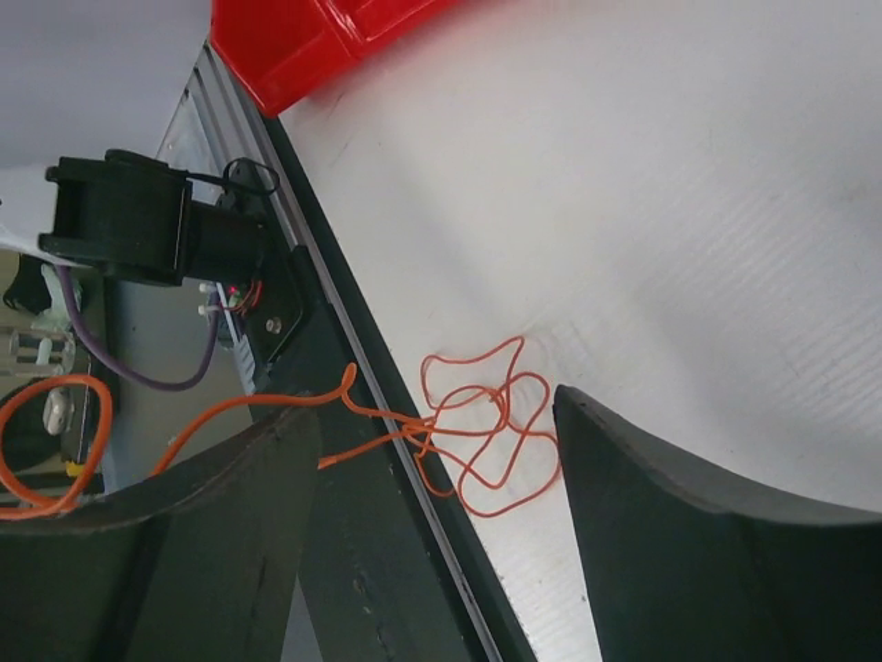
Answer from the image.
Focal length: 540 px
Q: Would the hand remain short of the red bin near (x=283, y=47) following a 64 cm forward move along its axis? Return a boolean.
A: False
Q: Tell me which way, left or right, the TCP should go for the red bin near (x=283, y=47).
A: Left
